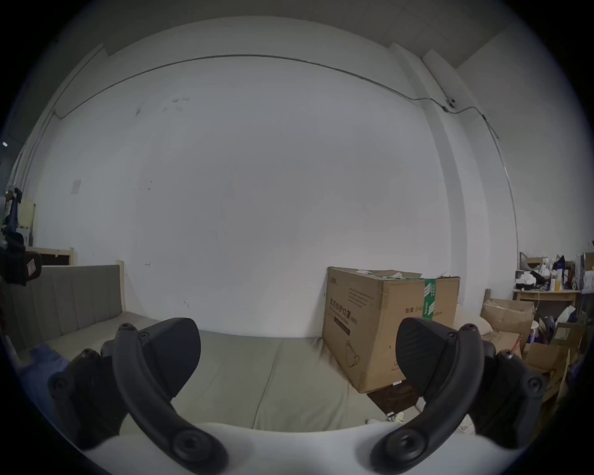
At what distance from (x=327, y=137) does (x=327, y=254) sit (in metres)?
0.902

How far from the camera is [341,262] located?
3.797 feet

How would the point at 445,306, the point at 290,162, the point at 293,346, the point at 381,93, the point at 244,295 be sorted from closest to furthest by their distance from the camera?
the point at 445,306, the point at 293,346, the point at 244,295, the point at 290,162, the point at 381,93

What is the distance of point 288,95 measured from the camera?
121.5 cm

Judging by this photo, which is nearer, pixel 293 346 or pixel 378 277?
pixel 378 277

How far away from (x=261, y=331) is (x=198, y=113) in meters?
1.744

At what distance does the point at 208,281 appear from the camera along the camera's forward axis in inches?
39.23

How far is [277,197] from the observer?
1122 millimetres

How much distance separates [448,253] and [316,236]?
149.1 centimetres

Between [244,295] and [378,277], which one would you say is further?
[244,295]

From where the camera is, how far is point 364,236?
1204 millimetres

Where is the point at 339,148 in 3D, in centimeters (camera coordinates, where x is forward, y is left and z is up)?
(123.6, -33.3, 69.8)

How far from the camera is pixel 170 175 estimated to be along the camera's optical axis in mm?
1007

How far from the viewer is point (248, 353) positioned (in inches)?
30.75

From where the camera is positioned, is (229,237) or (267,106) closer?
(229,237)

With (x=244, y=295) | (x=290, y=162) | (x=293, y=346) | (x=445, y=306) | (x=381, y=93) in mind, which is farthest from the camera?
(x=381, y=93)

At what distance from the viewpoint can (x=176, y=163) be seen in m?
1.022

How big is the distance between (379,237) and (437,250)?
78.2cm

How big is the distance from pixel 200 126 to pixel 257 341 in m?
1.605

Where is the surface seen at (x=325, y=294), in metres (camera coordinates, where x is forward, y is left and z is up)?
(1.120, -0.191, -0.374)

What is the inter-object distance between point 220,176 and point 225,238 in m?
0.430

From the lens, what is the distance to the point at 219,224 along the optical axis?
3.421 feet

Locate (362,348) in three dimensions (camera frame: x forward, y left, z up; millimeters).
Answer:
(590, -264, -450)
